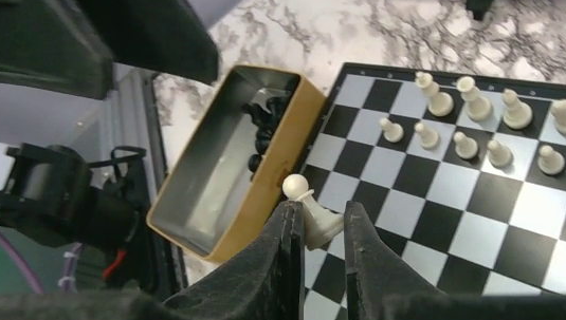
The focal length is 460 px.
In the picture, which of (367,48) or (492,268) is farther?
(367,48)

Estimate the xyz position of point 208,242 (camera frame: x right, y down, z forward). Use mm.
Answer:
(-73, 83, 478)

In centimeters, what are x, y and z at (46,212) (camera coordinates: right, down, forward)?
(-21.8, 4.9, 45.6)

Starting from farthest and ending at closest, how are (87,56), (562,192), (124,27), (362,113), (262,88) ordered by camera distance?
1. (262,88)
2. (362,113)
3. (562,192)
4. (124,27)
5. (87,56)

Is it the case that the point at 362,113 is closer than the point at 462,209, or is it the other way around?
the point at 462,209

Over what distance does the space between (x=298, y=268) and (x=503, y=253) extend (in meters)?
0.226

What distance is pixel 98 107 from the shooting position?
0.768m

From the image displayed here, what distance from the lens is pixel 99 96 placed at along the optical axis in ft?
0.435

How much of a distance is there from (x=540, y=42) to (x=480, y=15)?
0.193ft

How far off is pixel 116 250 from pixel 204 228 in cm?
12.3

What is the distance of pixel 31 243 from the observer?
2.288 ft

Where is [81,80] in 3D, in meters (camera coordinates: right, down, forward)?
(-0.055, -0.022, 0.133)

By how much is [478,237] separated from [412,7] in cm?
25.4

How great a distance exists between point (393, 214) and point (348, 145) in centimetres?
8.3

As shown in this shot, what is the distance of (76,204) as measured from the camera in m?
0.484

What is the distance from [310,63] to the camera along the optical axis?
505 mm

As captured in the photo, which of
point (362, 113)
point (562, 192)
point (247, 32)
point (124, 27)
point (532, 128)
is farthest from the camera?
point (247, 32)

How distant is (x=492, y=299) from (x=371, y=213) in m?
0.331

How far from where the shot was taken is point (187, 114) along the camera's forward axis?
2.003ft

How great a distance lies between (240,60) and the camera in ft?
1.935

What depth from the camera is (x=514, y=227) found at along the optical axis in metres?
0.284

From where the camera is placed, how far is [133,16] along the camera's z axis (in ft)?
0.585
